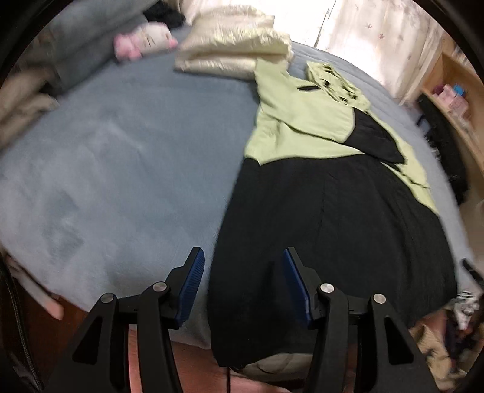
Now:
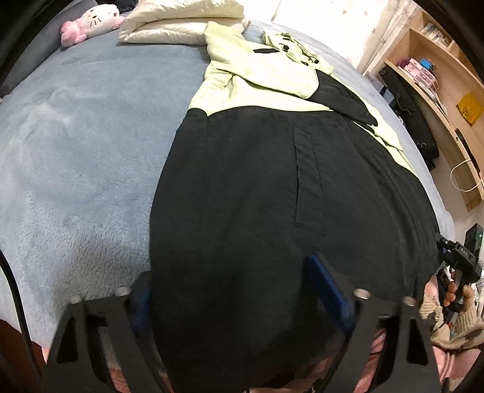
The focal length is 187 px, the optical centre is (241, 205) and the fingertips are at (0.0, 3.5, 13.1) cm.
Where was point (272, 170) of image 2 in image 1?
[303, 213]
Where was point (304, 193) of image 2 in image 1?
[324, 231]
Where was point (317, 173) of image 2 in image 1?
[337, 216]
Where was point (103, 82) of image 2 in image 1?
[167, 115]
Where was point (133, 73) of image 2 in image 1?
[193, 109]
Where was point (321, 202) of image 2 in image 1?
[336, 238]
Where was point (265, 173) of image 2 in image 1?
[297, 213]
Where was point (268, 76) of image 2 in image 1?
[309, 121]
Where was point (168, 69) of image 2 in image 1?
[224, 107]
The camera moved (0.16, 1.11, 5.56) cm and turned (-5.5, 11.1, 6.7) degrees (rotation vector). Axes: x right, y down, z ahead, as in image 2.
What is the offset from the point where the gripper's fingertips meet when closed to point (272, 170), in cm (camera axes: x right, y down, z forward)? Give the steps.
Match in image 1: (303, 213)
Lens distortion: small
Corrected for the turn = (303, 213) rotated by (5.5, -11.1, -6.7) degrees = (264, 190)
Shift in y = 190 - 170 = 20 px
Pixels from centre = 190 - 205 = -15 px
Depth = (focal length * move down - pixels from centre * move ahead) / shift = (187 * 1.11 - (-15) * 5.56) / 20 = (207.57 - (-83.4)) / 20 = 290.97 / 20 = 14.5 cm
Right of the camera = (x - centre x) * depth / focal length = (272 - 241) * 14.5 / 187 = 2.4 cm
Down from the camera = (y - centre y) * depth / focal length = (170 - 205) * 14.5 / 187 = -2.7 cm
Offset = (right, down, depth) - fingertips = (2.4, -2.7, 14.5) - (0.0, 3.5, 13.1) = (2.4, -6.2, 1.4) cm
Between the fingers? no
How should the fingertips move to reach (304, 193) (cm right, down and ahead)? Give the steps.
Match in image 1: (324, 231)
Lens distortion: too large to triangulate
Estimated depth ≈ 14.4 cm
Right of the camera ≈ 5.1 cm
Down from the camera ≈ -0.9 cm
Offset = (right, down, depth) - fingertips = (5.1, -0.9, 14.4) - (0.0, 3.5, 13.1) = (5.1, -4.4, 1.3) cm
Between the fingers? no
